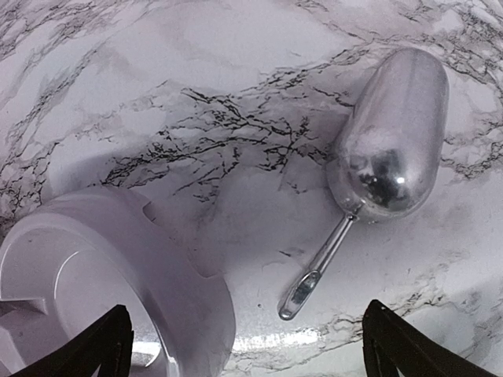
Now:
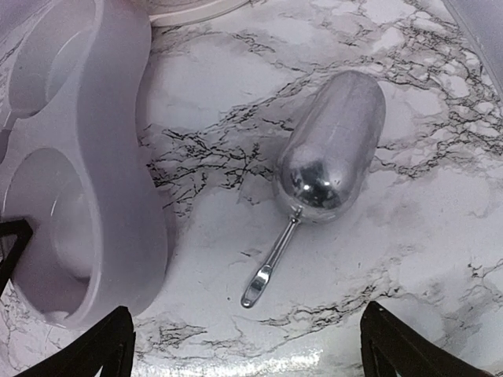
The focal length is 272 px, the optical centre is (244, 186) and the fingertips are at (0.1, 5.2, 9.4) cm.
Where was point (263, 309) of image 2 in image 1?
[300, 318]
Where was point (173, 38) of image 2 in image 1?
out of view
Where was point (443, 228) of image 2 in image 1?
[489, 235]
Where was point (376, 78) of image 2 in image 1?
[439, 62]
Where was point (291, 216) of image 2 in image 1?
[348, 212]
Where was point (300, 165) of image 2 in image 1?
[372, 153]
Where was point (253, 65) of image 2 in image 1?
[302, 22]
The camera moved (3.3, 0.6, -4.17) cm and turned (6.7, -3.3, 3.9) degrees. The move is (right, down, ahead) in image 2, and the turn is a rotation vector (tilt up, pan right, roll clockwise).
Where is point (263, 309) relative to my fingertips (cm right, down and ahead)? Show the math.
Same point in image 1: (300, 318)
Lens distortion: large, but it has little effect on this depth
Without the rotation = (300, 318) rotated by (-6.7, 3.3, -3.9) degrees = (332, 357)
Shift in x = 332 - 263 = 69 px
Pixels from centre = 332 - 244 = 88 px
Depth = (focal length * move right - pixels from centre * move ahead) / shift = (272 * 3.3 - 88 * (-4.17)) / 69 = (897.6 - (-366.96)) / 69 = 1264.56 / 69 = 18.3 cm
Right of the camera ≈ 1.4 cm
Down from the camera ≈ 9.0 cm
From the fingertips = (right, down, depth) - fingertips = (1.4, 9.0, 18.3) - (0.1, 5.2, 9.4) = (1.3, 3.8, 8.9) cm
Between the fingers? no
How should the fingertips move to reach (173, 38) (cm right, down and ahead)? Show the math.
Same point in image 1: out of view, so can't triangulate
Depth ≈ 22.4 cm
Right of the camera ≈ -6.8 cm
Down from the camera ≈ -13.9 cm
From the fingertips = (right, down, depth) - fingertips = (-6.8, -13.9, 22.4) - (0.1, 5.2, 9.4) = (-6.9, -19.1, 13.0) cm
Between the fingers? no
